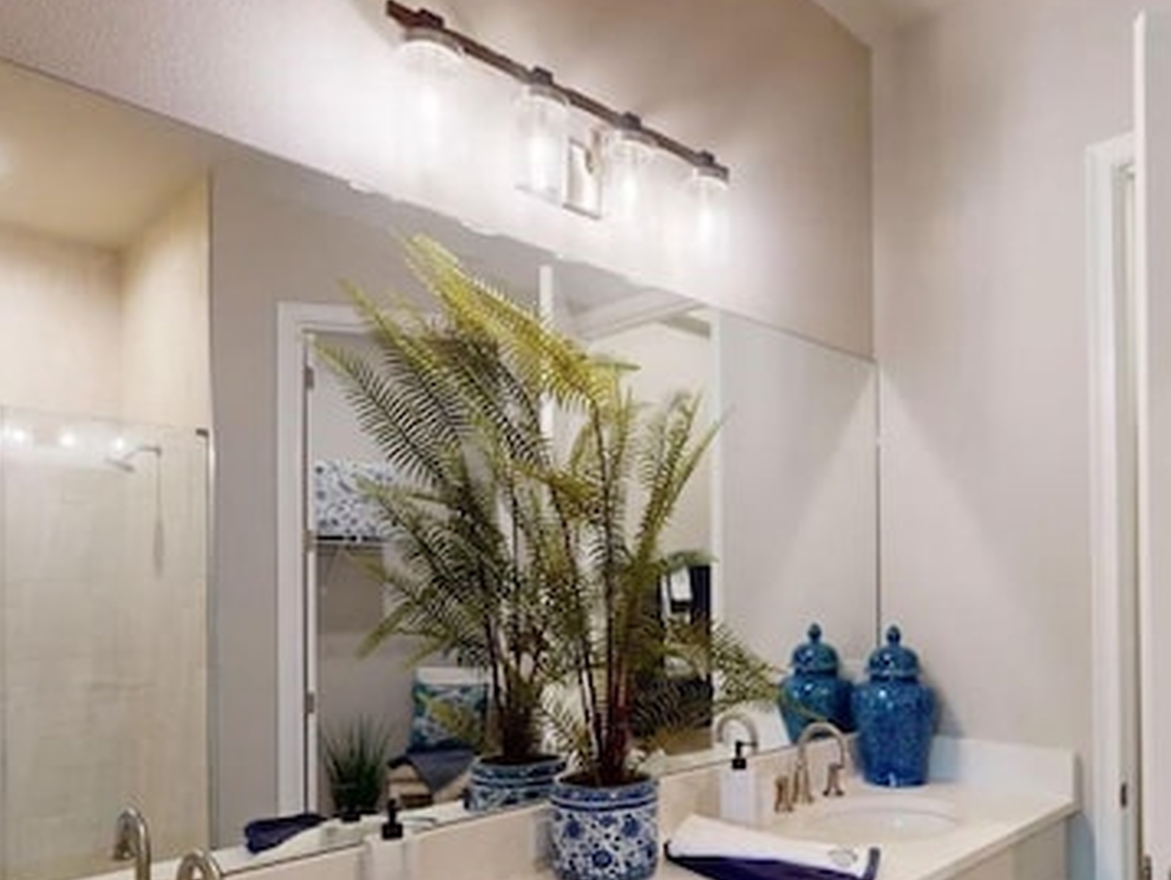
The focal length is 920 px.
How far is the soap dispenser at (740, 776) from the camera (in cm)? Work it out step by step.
Endpoints: (737, 738), (740, 824)
True span ≈ 16.9 cm
Span in the image = √((740 - 737)² + (824 - 738)²) = 86 px
Distance from the camera = focal length · true span / span in the image = 920 · 16.9 / 86 = 180.8 cm
